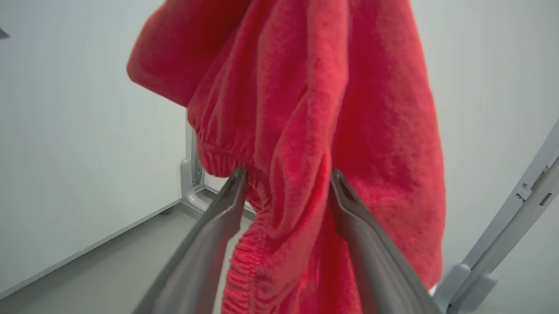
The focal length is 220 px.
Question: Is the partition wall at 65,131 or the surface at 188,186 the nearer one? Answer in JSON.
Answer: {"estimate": "partition wall at 65,131"}

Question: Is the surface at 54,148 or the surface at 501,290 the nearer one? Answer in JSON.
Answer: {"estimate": "surface at 54,148"}

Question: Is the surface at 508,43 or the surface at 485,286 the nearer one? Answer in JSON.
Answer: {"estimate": "surface at 508,43"}

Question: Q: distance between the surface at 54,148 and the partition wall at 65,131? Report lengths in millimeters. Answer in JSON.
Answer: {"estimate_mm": 44}

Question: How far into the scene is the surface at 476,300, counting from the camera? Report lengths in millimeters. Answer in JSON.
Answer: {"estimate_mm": 592}

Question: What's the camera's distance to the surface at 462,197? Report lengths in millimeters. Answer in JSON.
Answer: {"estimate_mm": 549}

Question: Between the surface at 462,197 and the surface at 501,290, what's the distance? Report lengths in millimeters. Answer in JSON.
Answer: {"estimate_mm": 306}

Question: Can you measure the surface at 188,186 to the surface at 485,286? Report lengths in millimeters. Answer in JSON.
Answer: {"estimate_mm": 1033}

